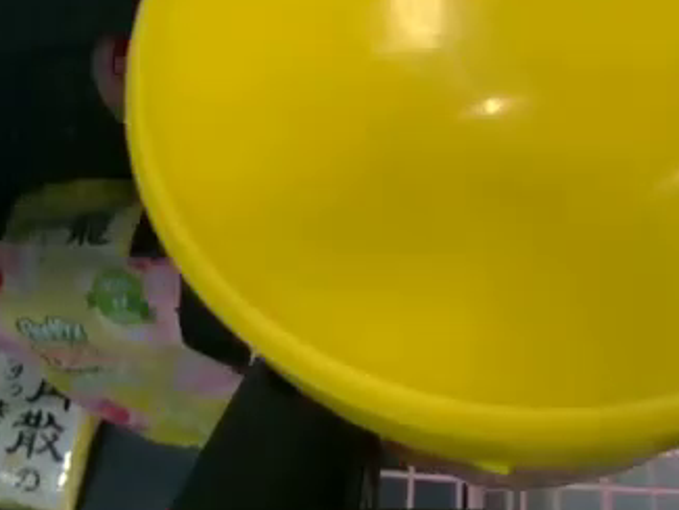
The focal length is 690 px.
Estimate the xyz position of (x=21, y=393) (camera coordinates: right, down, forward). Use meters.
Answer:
(-0.232, 0.101, 0.571)

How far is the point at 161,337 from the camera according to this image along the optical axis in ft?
1.245

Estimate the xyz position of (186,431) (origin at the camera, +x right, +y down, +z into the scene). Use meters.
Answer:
(-0.097, 0.114, 0.485)

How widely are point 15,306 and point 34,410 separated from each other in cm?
17.0

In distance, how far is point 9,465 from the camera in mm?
556

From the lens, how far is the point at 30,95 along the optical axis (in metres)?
0.544

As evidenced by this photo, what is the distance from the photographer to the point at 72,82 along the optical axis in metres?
0.518

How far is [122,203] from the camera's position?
62.4cm

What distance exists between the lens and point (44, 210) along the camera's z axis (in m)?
0.653

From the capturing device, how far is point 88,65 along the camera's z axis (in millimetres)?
488

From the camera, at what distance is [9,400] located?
57.1 cm

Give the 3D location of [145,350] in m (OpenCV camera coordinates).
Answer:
(-0.101, 0.050, 0.396)

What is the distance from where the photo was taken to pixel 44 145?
0.611 m
